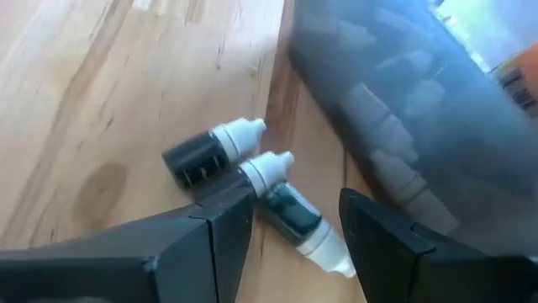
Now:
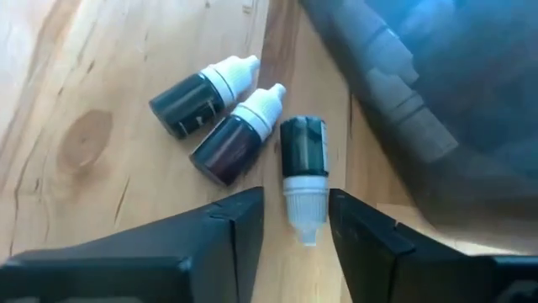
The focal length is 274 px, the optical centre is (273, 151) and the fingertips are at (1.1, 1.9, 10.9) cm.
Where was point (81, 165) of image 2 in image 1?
[95, 214]
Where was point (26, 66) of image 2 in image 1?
[50, 122]
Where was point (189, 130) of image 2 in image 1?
[193, 180]
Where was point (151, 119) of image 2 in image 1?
[163, 172]
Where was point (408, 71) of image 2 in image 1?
[409, 153]
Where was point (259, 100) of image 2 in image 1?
[264, 161]
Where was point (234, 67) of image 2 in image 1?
[240, 128]
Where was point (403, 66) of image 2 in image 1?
[404, 148]
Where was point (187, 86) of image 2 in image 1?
[196, 142]
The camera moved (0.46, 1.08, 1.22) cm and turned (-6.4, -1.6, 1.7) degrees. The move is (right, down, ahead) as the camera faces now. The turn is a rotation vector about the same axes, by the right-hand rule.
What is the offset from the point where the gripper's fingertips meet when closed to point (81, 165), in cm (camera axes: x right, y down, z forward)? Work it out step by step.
In image 1: (95, 214)
Lens distortion: small
Corrected for the turn = (95, 214) rotated by (6.4, 1.6, -1.7) degrees = (110, 187)
Parallax in x = 110 − 81 = 29 px
Pixels from centre = 110 − 273 = -163 px
Depth = (focal length × move right − pixels from centre × move ahead) ÷ parallax = (274 × 0.46 − (-163) × 1.22) ÷ 29 = (126.04 − (-198.86)) ÷ 29 = 324.9 ÷ 29 = 11.2 cm
Right of the camera ≈ -8.0 cm
Down from the camera ≈ 0.6 cm
From the fingertips = (right, down, depth) − fingertips = (-8.0, 0.6, 11.2) − (1.1, 1.9, 10.9) = (-9.1, -1.3, 0.3) cm
If I closed now, would that point be between the fingertips? no
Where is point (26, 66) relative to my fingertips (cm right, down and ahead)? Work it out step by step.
In image 1: (50, 122)
Lens distortion: small
Corrected for the turn = (50, 122) rotated by (6.4, 1.6, -1.7) degrees = (58, 98)
Parallax in x = 58 − 26 = 32 px
Pixels from centre = 58 − 273 = -215 px
Depth = (focal length × move right − pixels from centre × move ahead) ÷ parallax = (274 × 0.46 − (-215) × 1.22) ÷ 32 = (126.04 − (-262.3)) ÷ 32 = 388.34 ÷ 32 = 12.1 cm
Right of the camera ≈ -11.1 cm
Down from the camera ≈ -3.8 cm
From the fingertips = (right, down, depth) − fingertips = (-11.1, -3.8, 12.1) − (1.1, 1.9, 10.9) = (-12.2, -5.7, 1.2) cm
If I closed now, would that point be between the fingertips? no
